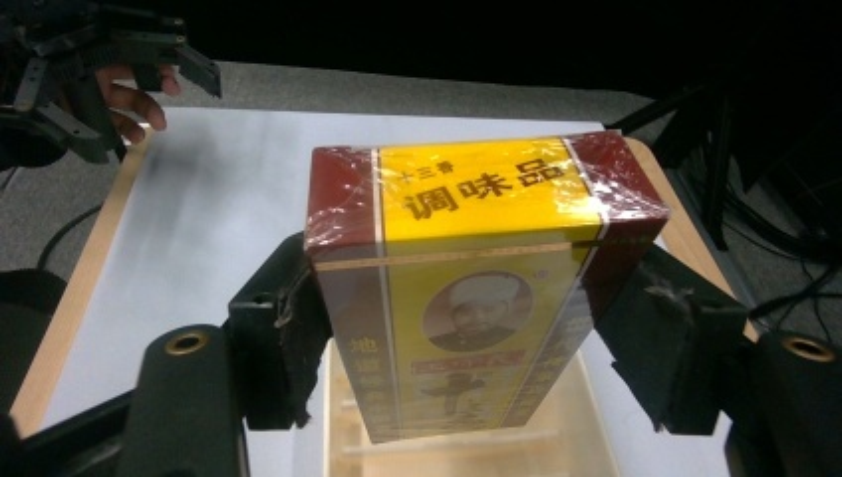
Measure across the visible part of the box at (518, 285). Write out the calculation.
True size ≈ 5.2 cm
Edge pixels: (325, 296), (625, 279)
Apparent size = sqrt((625 - 325)^2 + (296 - 279)^2) = 300 px
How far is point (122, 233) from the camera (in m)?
0.35
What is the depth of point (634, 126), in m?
1.30
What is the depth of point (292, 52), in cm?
140.3
